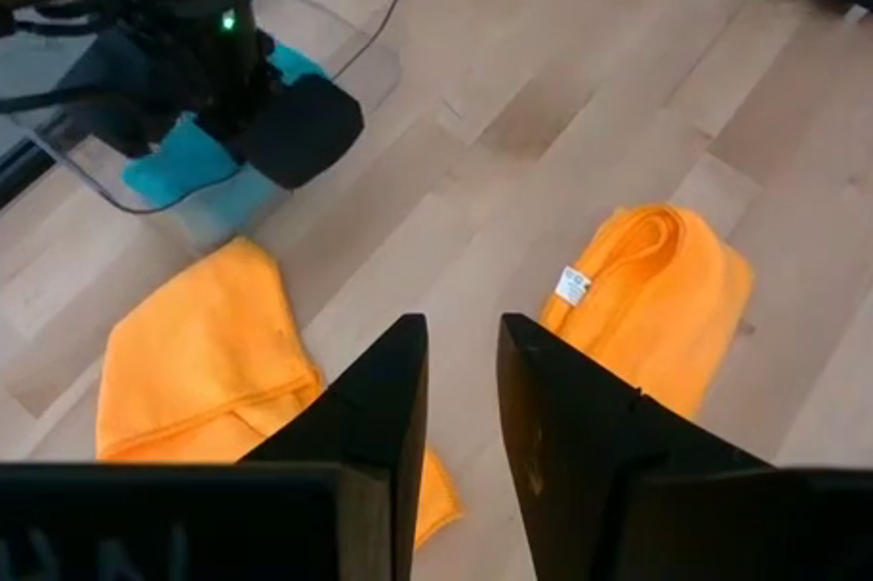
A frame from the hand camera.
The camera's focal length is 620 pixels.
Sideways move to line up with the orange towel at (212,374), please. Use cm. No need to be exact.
Left by 13 cm
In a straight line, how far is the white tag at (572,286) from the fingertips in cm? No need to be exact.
30 cm
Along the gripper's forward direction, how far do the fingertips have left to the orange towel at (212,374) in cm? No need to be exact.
23 cm
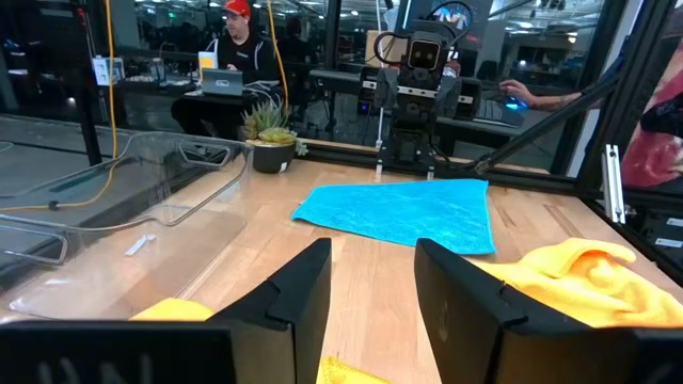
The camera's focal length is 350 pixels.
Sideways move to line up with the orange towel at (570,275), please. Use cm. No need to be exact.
Right by 23 cm
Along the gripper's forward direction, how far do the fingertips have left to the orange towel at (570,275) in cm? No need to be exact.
22 cm
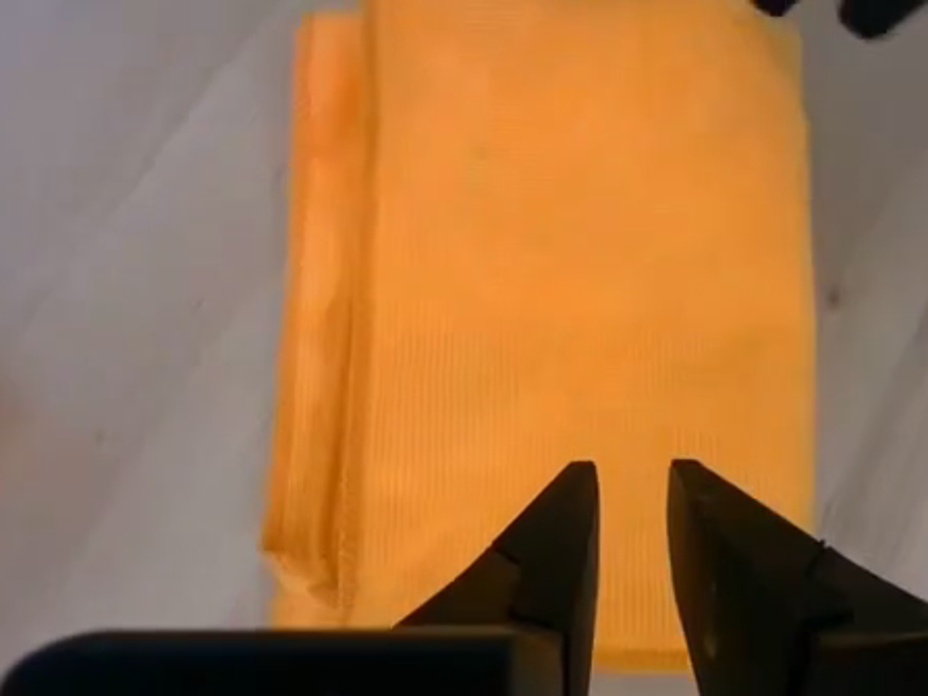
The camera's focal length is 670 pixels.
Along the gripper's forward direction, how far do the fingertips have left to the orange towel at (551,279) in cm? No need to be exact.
11 cm
